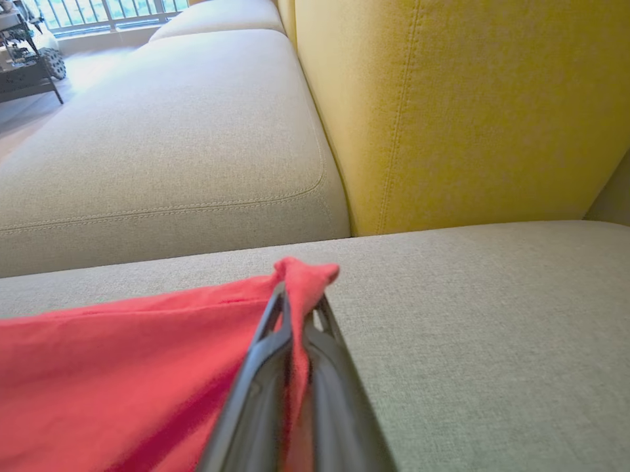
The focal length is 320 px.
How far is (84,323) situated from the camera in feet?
0.561

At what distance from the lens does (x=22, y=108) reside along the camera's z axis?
5.902ft

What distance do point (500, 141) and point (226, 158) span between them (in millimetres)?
307

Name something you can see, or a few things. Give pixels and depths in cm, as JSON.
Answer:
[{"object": "garment", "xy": [69, 380], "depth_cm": 15.6}]

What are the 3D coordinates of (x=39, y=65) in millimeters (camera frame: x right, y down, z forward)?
(-1811, -1127, 2034)

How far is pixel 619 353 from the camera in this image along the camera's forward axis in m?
0.177

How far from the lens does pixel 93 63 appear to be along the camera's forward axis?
8.250 feet

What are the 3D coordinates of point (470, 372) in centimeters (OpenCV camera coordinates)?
(8.1, 7.1, 16.9)

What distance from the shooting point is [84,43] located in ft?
9.481

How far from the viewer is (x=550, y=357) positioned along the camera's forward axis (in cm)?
17.5

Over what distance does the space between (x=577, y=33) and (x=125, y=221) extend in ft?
1.543

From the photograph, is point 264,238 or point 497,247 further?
point 264,238

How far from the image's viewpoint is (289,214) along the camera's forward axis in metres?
0.394

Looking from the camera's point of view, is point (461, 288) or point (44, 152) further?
point (44, 152)

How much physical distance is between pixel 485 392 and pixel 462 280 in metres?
0.083

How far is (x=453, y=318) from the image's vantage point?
199 mm

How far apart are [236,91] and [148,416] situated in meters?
0.587

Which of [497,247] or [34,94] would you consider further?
[34,94]
